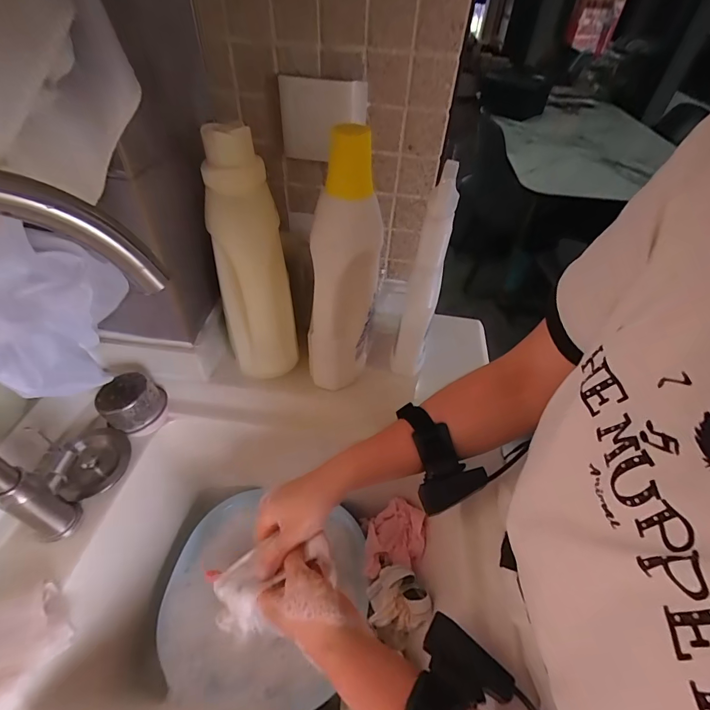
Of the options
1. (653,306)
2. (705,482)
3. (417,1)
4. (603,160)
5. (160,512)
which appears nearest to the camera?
(705,482)

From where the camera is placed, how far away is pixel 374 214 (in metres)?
0.389

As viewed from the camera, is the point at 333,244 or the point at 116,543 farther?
the point at 116,543

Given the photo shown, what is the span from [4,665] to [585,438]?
1.571ft

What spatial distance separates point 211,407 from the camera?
1.662 feet

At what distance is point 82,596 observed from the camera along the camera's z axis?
0.431 metres

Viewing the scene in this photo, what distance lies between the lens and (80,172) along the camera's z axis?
1.056ft

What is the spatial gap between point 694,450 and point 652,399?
30mm

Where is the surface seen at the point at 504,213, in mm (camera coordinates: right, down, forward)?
(754, -712, 1926)

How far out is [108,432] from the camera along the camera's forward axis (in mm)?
460

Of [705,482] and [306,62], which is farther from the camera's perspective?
[306,62]

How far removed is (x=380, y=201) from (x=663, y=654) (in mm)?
497

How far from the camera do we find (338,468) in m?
0.396

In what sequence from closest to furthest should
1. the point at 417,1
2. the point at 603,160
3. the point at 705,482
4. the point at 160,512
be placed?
the point at 705,482 → the point at 417,1 → the point at 160,512 → the point at 603,160

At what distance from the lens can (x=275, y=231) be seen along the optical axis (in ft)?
1.333

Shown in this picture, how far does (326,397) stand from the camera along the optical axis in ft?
1.656

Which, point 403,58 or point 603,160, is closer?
point 403,58

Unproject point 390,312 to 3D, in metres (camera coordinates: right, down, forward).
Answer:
(0.058, -0.071, 0.630)

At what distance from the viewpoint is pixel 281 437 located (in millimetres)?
493

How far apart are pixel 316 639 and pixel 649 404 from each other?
29.6 cm

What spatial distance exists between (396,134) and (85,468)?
52.9cm

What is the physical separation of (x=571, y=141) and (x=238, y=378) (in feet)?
6.208

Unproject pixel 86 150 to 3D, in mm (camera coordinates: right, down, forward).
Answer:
(-215, -163, 306)
